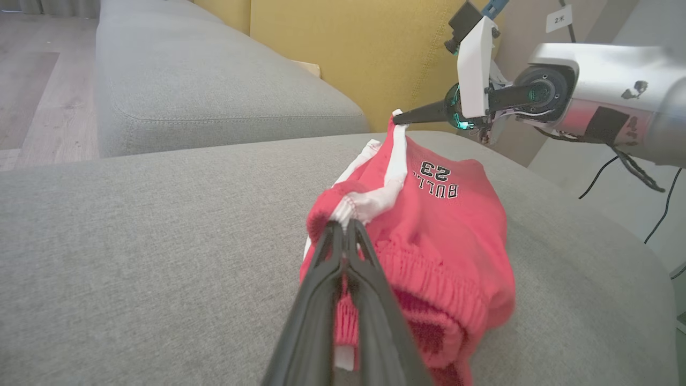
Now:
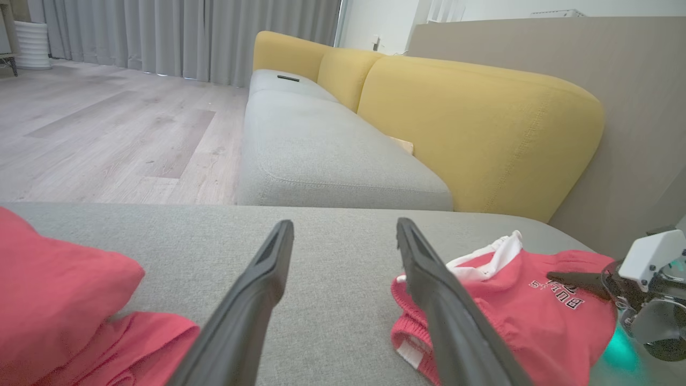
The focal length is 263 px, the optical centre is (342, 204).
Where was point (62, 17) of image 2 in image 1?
out of view
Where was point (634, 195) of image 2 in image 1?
hidden
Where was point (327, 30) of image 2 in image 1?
out of view
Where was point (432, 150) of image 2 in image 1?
[340, 70]
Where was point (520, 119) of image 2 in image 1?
[427, 22]
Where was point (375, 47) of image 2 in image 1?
out of view
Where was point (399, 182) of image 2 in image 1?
[307, 107]
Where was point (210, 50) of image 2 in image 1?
out of view
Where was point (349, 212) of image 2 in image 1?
[246, 146]
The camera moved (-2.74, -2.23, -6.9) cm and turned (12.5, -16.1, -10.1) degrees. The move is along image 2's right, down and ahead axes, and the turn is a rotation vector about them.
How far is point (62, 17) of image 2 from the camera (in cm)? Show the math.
Same point in image 1: out of view, so can't triangulate
Depth: about 238.4 cm
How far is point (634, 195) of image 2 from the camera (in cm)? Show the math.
Same point in image 1: hidden, so can't triangulate
Depth: about 63.7 cm
